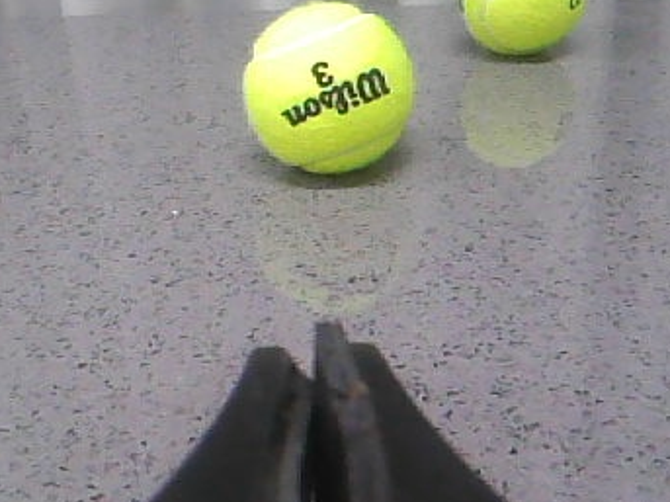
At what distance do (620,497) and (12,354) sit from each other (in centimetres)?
16.9

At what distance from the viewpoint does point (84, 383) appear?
265 mm

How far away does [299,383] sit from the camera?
11.2cm

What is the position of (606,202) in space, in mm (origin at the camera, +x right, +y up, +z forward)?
(99, 18, 354)

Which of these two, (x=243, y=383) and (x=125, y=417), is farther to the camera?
(x=125, y=417)

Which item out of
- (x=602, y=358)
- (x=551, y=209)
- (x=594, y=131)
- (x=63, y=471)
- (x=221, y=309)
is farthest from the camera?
(x=594, y=131)

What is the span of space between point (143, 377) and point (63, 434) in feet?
0.093

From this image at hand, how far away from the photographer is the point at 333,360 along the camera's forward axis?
11.3 cm

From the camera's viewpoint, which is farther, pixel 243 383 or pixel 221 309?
pixel 221 309

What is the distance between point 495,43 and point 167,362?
302 millimetres

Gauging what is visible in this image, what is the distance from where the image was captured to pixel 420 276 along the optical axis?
1.021 ft

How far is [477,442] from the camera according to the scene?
23.8 centimetres

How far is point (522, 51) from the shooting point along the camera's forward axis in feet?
1.664

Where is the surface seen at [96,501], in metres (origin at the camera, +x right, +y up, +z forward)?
(-0.055, -0.057, 0.224)

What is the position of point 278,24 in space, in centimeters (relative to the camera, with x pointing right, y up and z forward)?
(-2.2, 8.8, 36.8)

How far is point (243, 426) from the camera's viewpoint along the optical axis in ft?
0.321

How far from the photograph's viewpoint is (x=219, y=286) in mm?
309

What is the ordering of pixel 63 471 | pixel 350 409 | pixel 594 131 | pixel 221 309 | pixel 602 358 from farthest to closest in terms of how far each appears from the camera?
pixel 594 131 > pixel 221 309 > pixel 602 358 > pixel 63 471 > pixel 350 409

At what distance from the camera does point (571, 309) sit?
0.290 m

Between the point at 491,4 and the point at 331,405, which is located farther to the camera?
the point at 491,4

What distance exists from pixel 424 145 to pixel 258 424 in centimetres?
32.3

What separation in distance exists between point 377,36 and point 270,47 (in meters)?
0.041

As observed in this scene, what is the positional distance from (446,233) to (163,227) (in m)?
0.103
